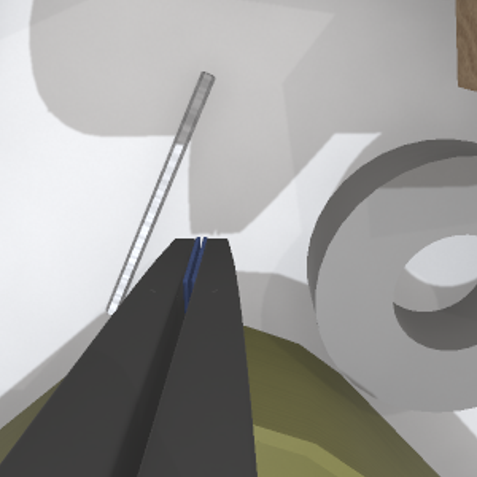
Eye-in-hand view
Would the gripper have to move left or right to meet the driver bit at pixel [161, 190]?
left

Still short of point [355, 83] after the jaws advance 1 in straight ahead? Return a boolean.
False

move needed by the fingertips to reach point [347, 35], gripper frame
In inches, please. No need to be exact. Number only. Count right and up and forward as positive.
(+1, +2, +1)

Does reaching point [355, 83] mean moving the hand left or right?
right

